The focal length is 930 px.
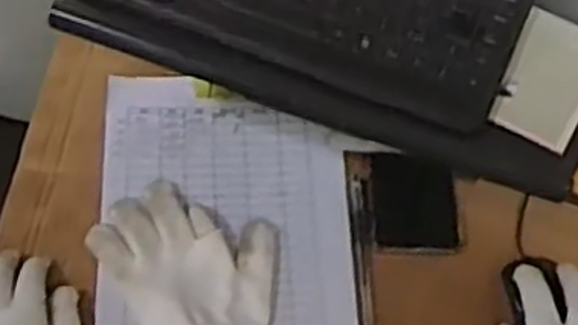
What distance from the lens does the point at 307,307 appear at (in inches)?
29.58

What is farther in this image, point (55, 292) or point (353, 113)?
point (55, 292)

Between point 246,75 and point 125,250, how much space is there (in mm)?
201

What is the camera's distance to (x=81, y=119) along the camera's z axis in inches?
33.18

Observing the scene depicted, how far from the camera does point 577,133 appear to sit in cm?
63.2

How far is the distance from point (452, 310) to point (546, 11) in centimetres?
25.1

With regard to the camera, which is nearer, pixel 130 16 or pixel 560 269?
pixel 130 16

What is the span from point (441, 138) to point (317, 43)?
0.11 metres

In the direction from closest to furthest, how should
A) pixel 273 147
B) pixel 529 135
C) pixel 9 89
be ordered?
pixel 529 135 < pixel 273 147 < pixel 9 89

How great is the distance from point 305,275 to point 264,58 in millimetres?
206

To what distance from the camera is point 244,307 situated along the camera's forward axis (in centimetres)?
74.3

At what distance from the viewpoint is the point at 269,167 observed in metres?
0.82

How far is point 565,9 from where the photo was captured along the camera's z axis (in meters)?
0.68

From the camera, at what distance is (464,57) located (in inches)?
25.22

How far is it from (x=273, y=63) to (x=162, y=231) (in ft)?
0.65

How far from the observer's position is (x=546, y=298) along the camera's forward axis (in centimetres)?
71.3

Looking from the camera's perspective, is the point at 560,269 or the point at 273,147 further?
the point at 273,147

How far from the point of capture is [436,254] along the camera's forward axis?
784 millimetres

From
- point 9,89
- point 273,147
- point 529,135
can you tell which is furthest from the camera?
point 9,89

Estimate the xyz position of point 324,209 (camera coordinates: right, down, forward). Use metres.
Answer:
(0.030, 0.040, 0.795)

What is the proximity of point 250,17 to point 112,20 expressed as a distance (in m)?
0.10

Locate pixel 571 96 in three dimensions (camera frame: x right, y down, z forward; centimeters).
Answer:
(19.3, -4.5, 64.3)

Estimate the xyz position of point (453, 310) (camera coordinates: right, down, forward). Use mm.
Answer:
(135, 121, 764)
